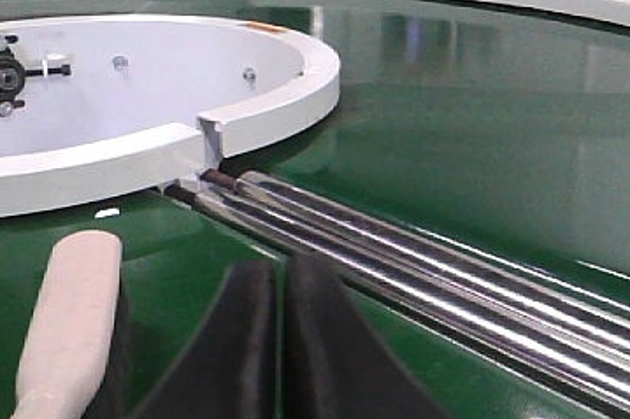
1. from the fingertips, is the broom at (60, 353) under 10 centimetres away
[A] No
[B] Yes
A
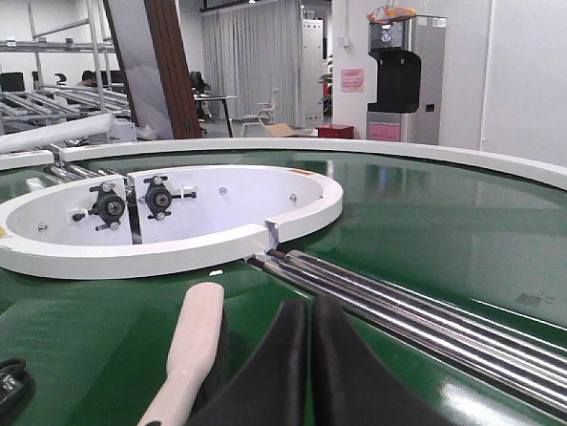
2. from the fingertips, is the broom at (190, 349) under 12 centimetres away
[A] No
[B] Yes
A
